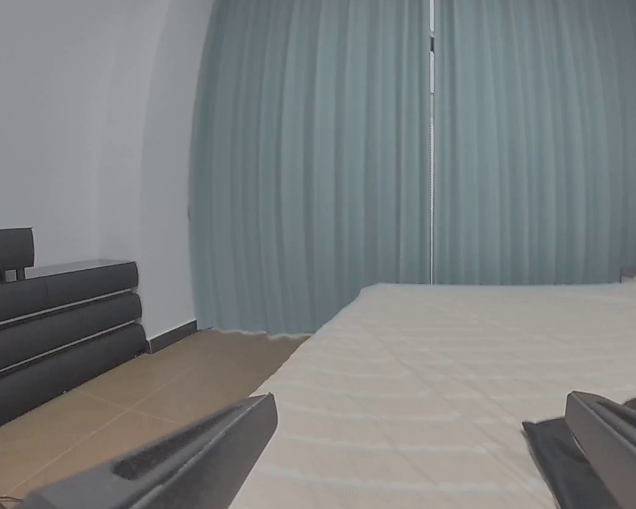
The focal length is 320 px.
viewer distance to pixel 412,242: 182.1 centimeters.
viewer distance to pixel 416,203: 179.6 centimeters.
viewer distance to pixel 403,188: 181.2 centimeters.
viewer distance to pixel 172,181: 208.9 centimeters.
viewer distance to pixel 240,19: 207.2 centimeters.
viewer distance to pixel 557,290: 122.1 centimeters.
